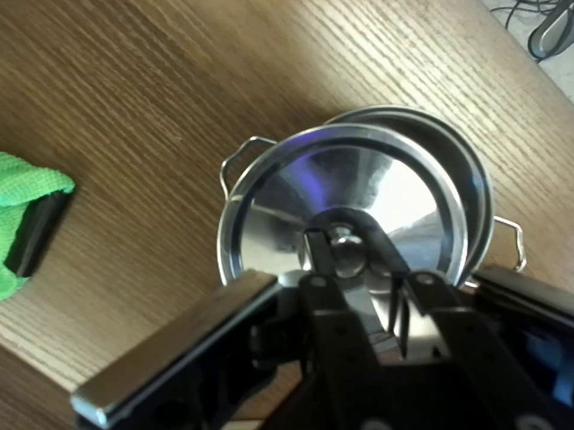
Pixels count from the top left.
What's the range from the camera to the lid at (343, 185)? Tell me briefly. Depth: 18.3cm.
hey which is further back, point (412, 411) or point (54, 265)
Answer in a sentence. Point (54, 265) is deeper.
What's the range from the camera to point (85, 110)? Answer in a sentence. That's 21.0cm.
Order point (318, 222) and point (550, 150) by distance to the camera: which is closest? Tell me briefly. Closer: point (318, 222)
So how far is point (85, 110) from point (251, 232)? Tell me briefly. approx 10.3cm
